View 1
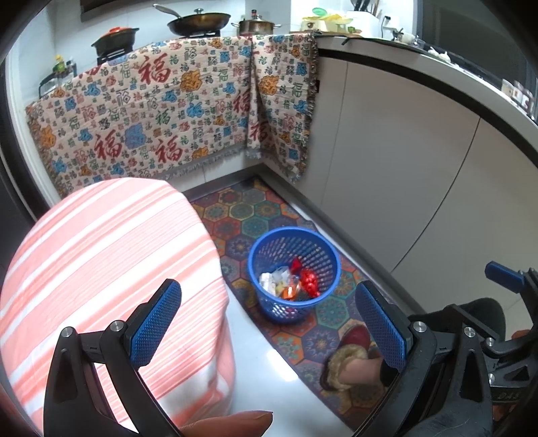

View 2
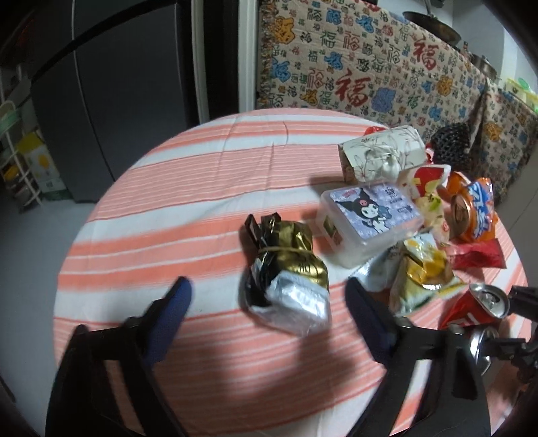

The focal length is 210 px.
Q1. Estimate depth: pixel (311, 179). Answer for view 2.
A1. I'd estimate 0.220 m.

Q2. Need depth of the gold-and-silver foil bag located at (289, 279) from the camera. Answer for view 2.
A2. Roughly 0.106 m.

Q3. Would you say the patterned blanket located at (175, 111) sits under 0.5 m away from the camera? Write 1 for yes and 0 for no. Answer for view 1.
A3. 0

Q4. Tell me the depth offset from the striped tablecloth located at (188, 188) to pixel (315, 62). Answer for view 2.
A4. 0.264 m.

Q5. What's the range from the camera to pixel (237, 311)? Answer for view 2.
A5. It's 0.127 m away.

